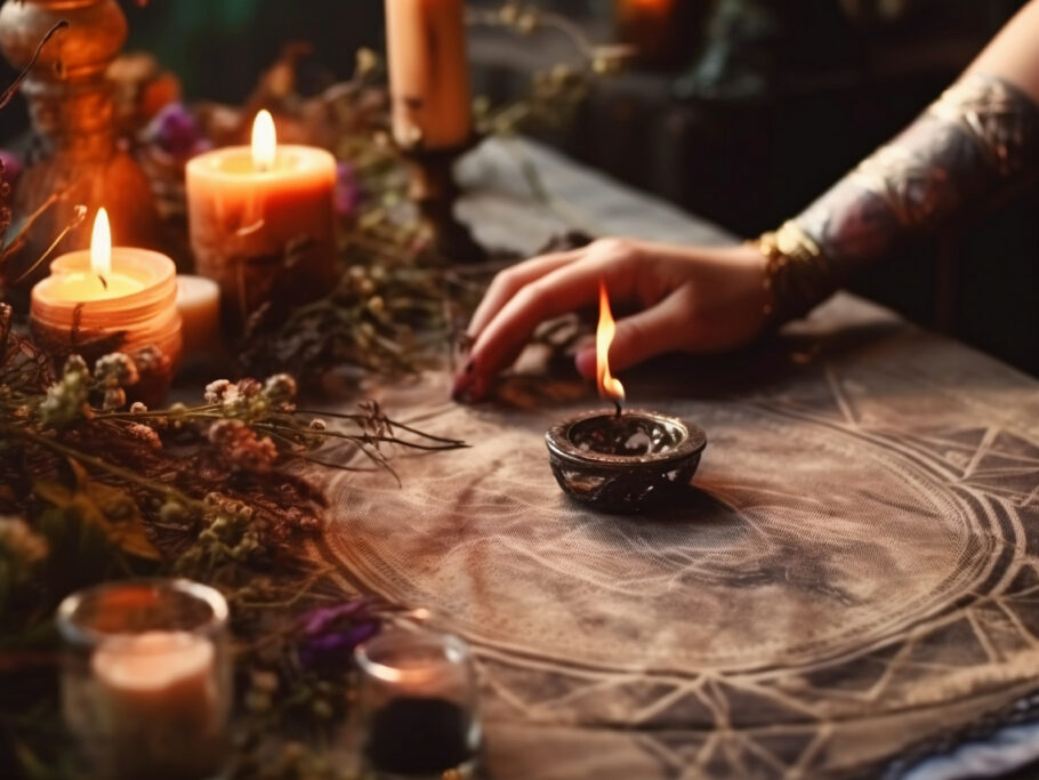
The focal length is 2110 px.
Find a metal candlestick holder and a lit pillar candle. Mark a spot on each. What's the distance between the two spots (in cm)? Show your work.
Metal candlestick holder: at (623, 458), depth ≈ 93.8 cm
Lit pillar candle: at (263, 222), depth ≈ 113.4 cm
Gap in the image plane ≈ 21.6 cm
Depth gap = 113.4 − 93.8 = 19.6 cm
Total distance = √(gap in the image plane² + depth gap²) = √(21.6² + 19.6²) = 29.2 cm
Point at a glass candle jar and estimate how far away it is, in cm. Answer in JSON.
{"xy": [112, 313], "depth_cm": 100.9}
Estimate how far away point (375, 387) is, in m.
1.109
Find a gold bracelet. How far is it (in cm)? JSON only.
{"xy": [792, 273], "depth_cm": 114.2}
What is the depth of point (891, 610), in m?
0.873
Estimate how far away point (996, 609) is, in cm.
87.3
